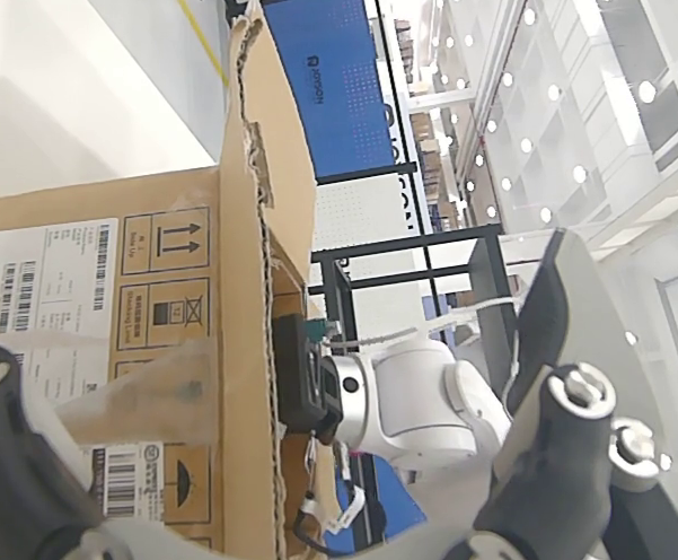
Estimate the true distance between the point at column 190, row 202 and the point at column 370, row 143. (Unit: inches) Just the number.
129.5
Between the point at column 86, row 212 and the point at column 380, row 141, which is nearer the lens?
point at column 86, row 212
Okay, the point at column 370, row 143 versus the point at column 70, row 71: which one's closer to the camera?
point at column 70, row 71
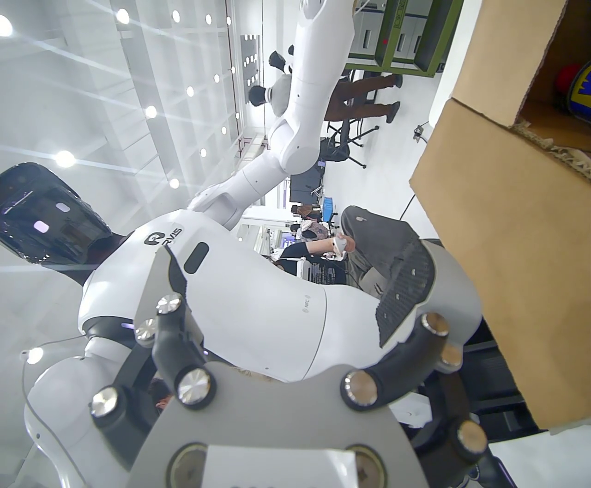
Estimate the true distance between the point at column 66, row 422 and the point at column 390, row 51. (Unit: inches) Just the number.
77.2
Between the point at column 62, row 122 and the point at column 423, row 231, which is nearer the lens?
point at column 423, row 231
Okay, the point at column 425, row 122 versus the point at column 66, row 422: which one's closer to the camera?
point at column 66, row 422
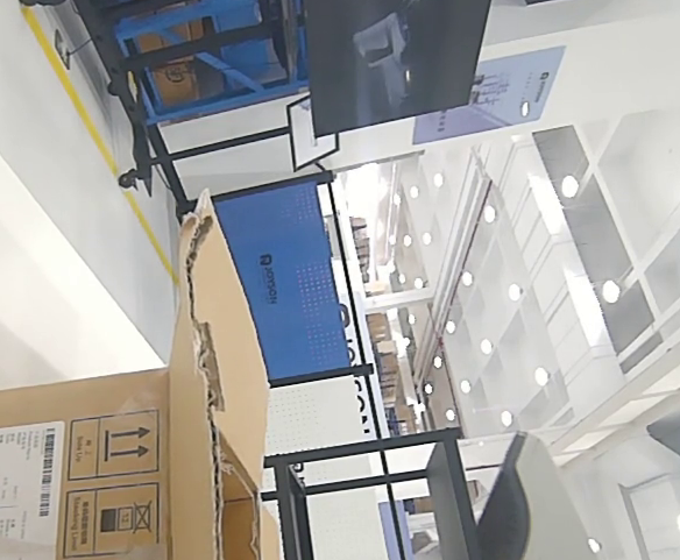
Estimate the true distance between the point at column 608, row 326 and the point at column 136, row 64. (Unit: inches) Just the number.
174.1
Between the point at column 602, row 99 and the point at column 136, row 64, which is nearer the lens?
point at column 136, row 64
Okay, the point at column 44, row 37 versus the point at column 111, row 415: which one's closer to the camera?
point at column 111, row 415
